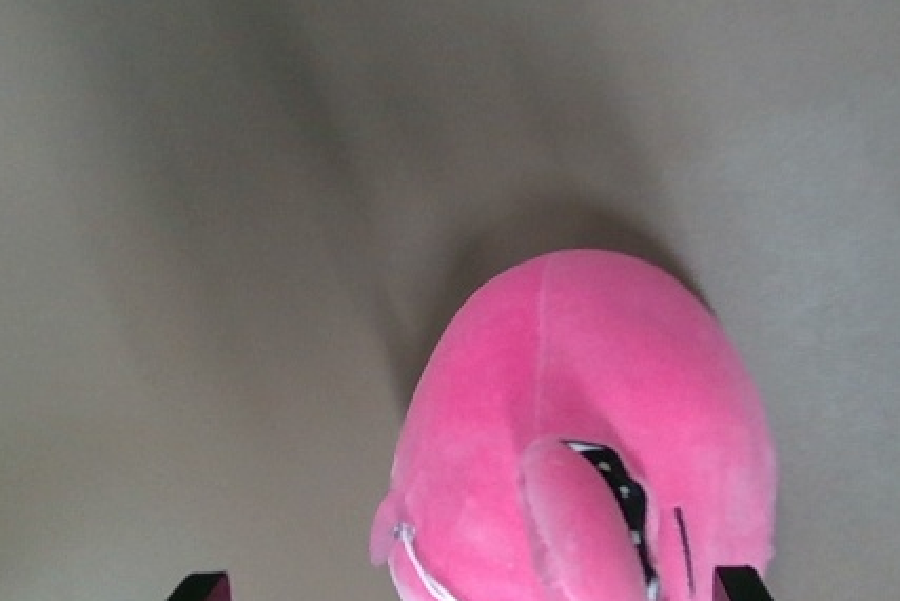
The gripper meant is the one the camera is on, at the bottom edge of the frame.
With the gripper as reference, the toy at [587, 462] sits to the right.
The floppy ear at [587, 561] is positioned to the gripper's right.
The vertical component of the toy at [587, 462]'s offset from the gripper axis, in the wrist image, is 2 mm up.
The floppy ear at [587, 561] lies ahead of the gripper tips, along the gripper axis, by 45 mm.
